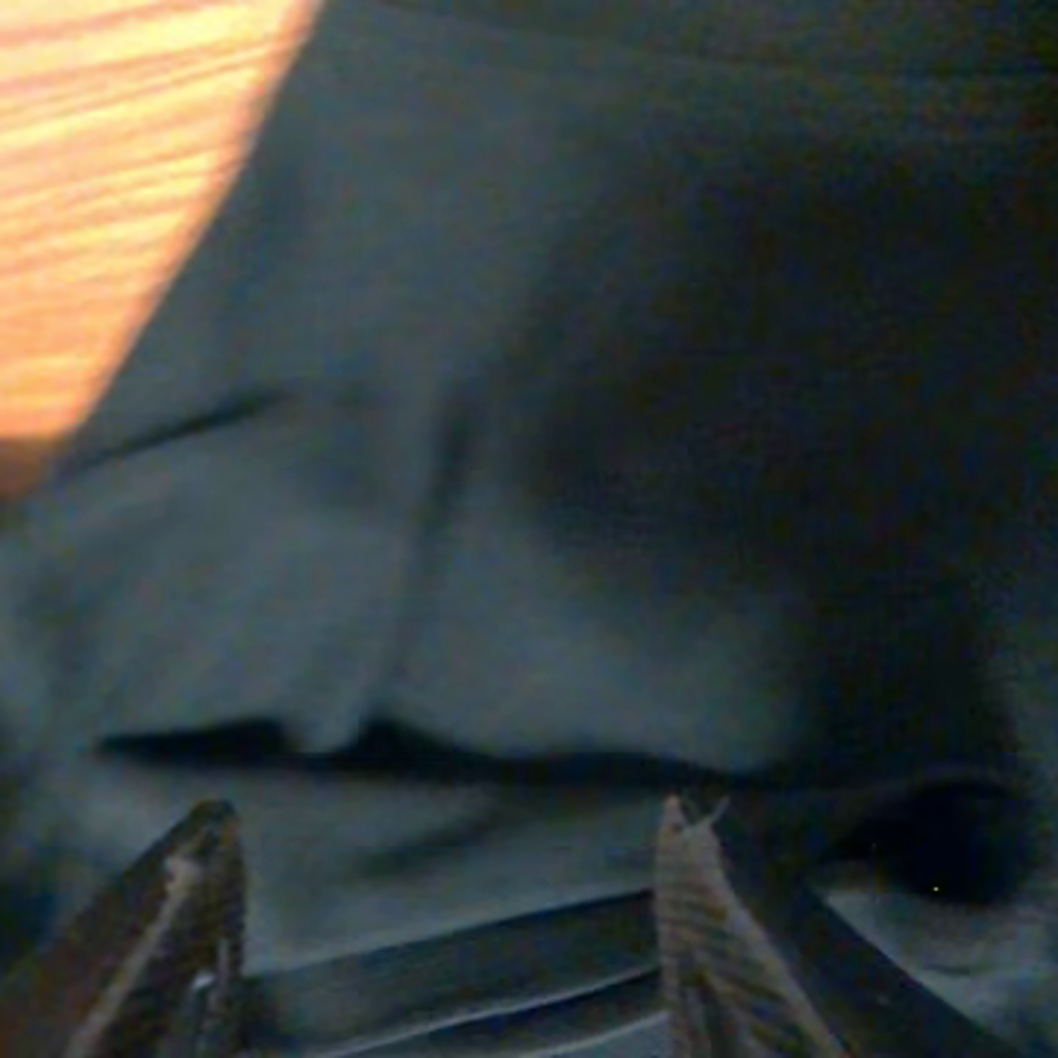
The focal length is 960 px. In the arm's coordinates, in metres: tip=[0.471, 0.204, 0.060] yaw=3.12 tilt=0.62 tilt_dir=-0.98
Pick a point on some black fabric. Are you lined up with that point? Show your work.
Black fabric: at (736, 421)
Spot straight below the gripper: (599, 762)
Error right in the picture ~ 0.023 m
Error up in the picture ~ 0.056 m
Picture right, in the arm's axes = (cos(yaw), sin(yaw)) = (cos(3.12), sin(3.12)) = (-1.000, 0.022)
Picture up, in the arm's axes = (-sin(yaw), cos(yaw)) = (-0.022, -1.000)
Move = error right * picture right + error up * picture up = 0.023 * (-1.000, 0.022) + 0.056 * (-0.022, -1.000) = (-0.024, -0.055) m
Goal = tip + move = (0.471, 0.204) + (-0.024, -0.055) = (0.447, 0.149) m
Length of the move = sqrt((-0.024)**2 + (-0.055)**2) = 0.060 m
Lined up (within 0.02 m)? 0.060 >= 0.02, so no
